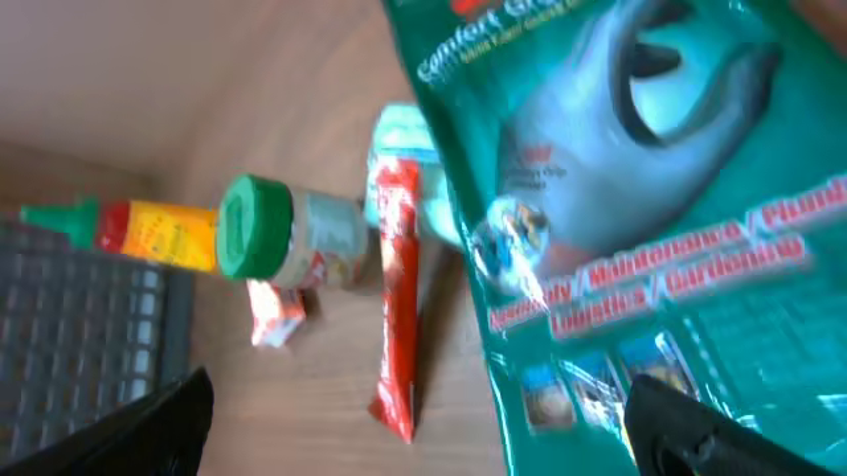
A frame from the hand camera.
[request] If only the left half of the picture were kept, would the bottle @ <154, 232> be cropped out?
[reply] no
[request] Someone behind the camera is looking at the packet @ <392, 410>. Which way should they turn their head to see the bottle @ <154, 232>, left or right?
[reply] left
[request] Which fits the blank to make this true, closer to or farther from: 'the bottle @ <154, 232> is ___ the camera than the packet @ <392, 410>'?
[reply] farther from
[request] Leaving out the nearer of the bottle @ <154, 232> and the packet @ <392, 410> to the camera, is the packet @ <392, 410> the one left?
[reply] no
[request] Using the usual image convention with the origin at the top-left corner, which has a greater row index: the bottle @ <154, 232> or the packet @ <392, 410>?
[reply] the packet
